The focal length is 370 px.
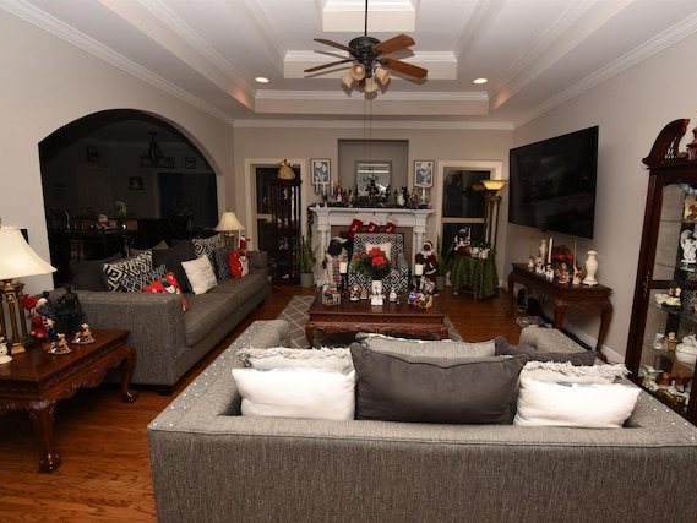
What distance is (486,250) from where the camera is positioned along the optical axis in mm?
5266

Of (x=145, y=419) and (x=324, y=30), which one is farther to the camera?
(x=324, y=30)

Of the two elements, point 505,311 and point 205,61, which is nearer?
point 205,61

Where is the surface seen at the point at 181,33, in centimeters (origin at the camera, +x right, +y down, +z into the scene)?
(-142, -195, 323)

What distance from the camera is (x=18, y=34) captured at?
245 cm

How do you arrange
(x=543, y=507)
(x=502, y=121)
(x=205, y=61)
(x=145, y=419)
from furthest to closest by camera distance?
(x=502, y=121)
(x=205, y=61)
(x=145, y=419)
(x=543, y=507)

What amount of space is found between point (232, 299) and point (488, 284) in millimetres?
3473

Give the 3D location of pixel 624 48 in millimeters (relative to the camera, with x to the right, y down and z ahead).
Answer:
(2205, -1704, 2879)

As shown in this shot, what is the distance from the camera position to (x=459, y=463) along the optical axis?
120 cm

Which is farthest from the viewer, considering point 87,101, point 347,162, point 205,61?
point 347,162

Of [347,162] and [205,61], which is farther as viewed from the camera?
[347,162]

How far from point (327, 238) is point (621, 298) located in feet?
13.2

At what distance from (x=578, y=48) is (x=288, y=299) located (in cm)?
426

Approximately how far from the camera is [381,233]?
5.55m

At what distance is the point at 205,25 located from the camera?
3174mm

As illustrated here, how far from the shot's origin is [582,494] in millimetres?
1190

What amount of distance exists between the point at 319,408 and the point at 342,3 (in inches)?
133

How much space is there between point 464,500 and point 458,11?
350cm

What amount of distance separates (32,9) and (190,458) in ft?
9.86

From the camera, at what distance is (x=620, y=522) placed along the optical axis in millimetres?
1208

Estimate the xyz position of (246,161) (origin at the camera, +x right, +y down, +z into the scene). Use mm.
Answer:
(-1652, -1641, 6120)

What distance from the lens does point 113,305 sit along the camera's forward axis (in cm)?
264

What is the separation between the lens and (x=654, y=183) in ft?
7.65
